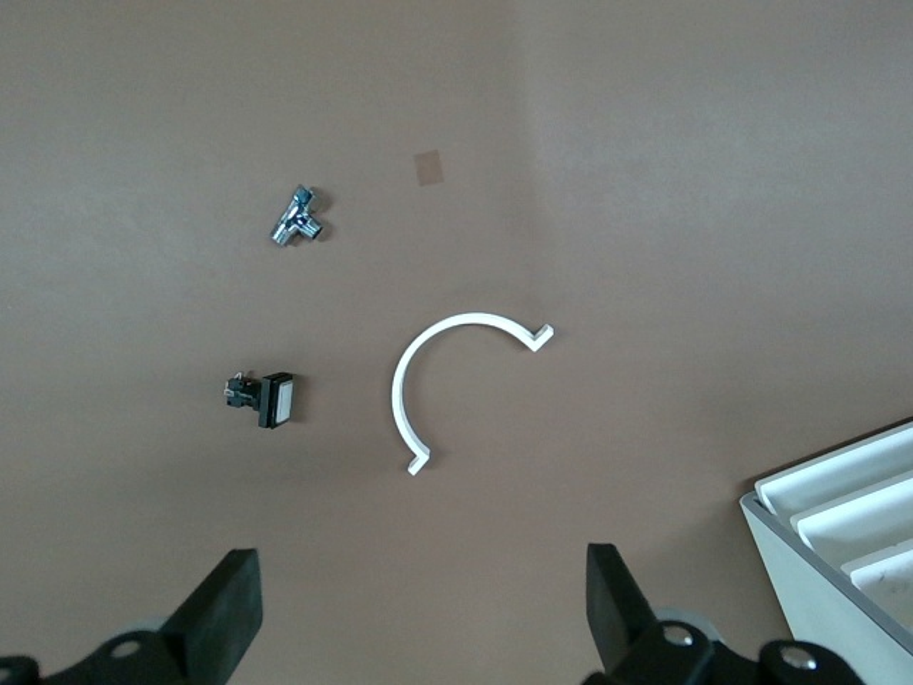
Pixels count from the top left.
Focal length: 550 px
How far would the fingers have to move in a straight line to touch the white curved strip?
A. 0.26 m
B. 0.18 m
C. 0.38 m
C. 0.38 m
